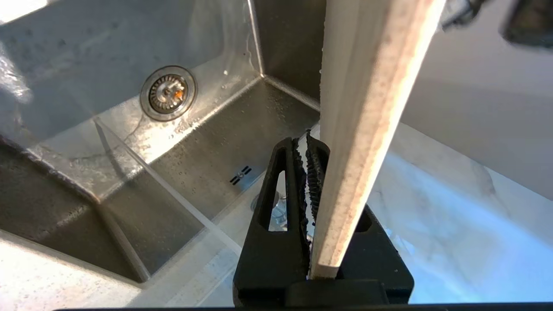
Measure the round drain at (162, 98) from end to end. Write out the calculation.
Physical size ≈ 11.5 cm
Opposite edges: (146, 113), (190, 73)
Size in the image = √((190 - 146)² + (113 - 73)²) = 59 px
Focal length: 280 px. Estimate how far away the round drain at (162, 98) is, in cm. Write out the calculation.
Depth = focal length × physical size / size in the image = 280 × 11.5 / 59 = 54.6 cm
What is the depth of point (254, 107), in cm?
66.3
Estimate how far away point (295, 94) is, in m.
0.670
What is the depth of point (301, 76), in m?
0.622
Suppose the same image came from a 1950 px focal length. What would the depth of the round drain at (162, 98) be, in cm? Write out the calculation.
Depth = focal length × physical size / size in the image = 1950 × 11.5 / 59 = 380.1 cm
